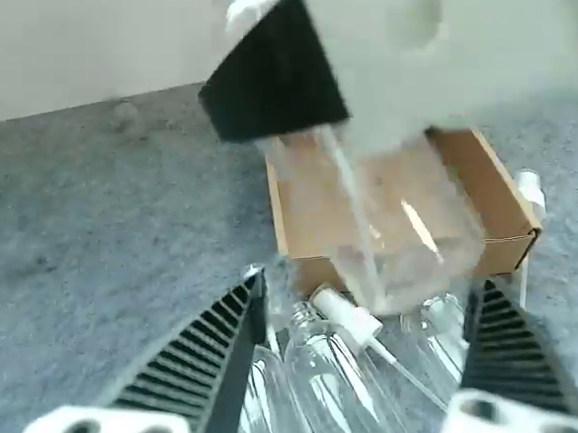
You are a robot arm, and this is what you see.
Depth reading at the bottles @ (341, 371)?
[1] 25 cm
[2] 49 cm
[3] 6 cm
[4] 13 cm
=> 1
Depth-wise, which is further back, pixel (277, 344) or pixel (209, 58)?
[1] pixel (209, 58)
[2] pixel (277, 344)
=> 1
Is pixel (330, 352) out past 50 cm from the camera?
[1] No
[2] Yes
=> 1
How far apart are the bottles @ (341, 371) and pixel (523, 175) in real space, point to point?
[1] 81 cm
[2] 10 cm
[3] 20 cm
[4] 40 cm
=> 3
Between pixel (523, 175) and pixel (288, 315), which is further from where the shot was taken?
[1] pixel (288, 315)
[2] pixel (523, 175)
=> 2
How far does pixel (47, 63) lie from the point of view of this shot?
[1] 61 cm
[2] 131 cm
[3] 41 cm
[4] 89 cm
=> 3
Estimate the real-world distance between pixel (209, 58) and pixel (288, 315).
[1] 29 cm
[2] 56 cm
=> 1
camera to pixel (39, 198) distance pls
[1] 19 cm
[2] 35 cm
[3] 10 cm
[4] 5 cm
=> 2
